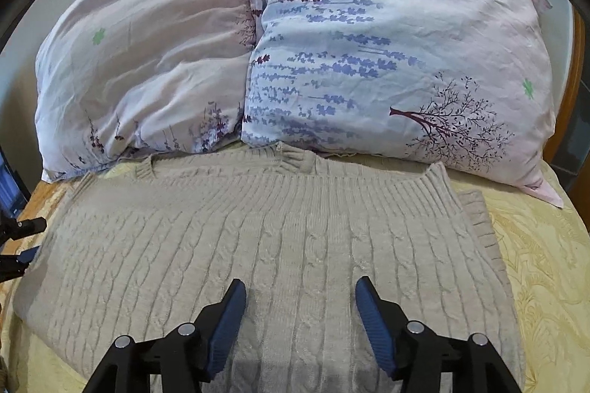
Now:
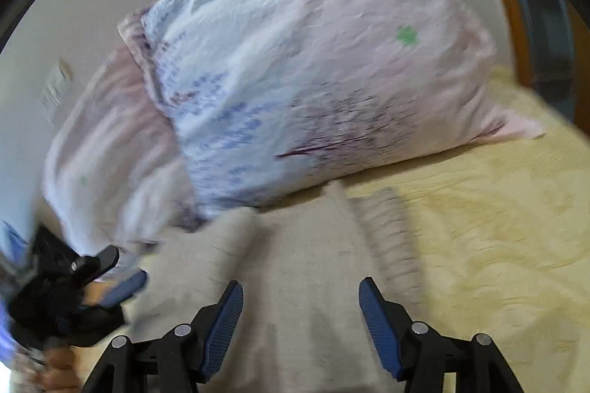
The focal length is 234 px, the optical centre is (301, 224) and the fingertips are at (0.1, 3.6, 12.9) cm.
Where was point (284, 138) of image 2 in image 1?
[411, 98]
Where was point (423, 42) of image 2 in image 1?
[534, 99]
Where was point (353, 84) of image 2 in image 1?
[487, 94]
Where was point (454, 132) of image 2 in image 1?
[519, 174]
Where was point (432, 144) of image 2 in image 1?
[504, 174]
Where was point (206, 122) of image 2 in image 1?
[327, 32]
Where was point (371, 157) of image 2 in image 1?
[464, 159]
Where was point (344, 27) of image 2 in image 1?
[498, 51]
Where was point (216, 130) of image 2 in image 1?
[336, 47]
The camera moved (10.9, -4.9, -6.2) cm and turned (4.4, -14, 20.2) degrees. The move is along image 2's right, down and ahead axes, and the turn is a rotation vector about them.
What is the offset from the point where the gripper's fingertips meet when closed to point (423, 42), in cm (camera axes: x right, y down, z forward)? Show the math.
In image 1: (534, 99)
Lens distortion: too large to triangulate
Depth by eye: about 14.2 cm
Right of the camera: about 11.1 cm
Down from the camera: about -16.6 cm
From the fingertips = (right, down, depth) - fingertips = (11.1, -16.6, 14.2) - (0.1, 3.6, 12.9) = (11.0, -20.2, 1.3) cm
Between the fingers? no
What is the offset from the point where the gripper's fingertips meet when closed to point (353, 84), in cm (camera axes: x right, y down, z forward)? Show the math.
In image 1: (487, 94)
Lens distortion: too large to triangulate
Depth by eye: about 17.5 cm
Right of the camera: about 4.6 cm
Down from the camera: about -12.3 cm
From the fingertips = (right, down, depth) - fingertips = (4.6, -12.3, 17.5) - (0.1, 3.6, 12.9) = (4.5, -15.9, 4.6) cm
Between the fingers? no
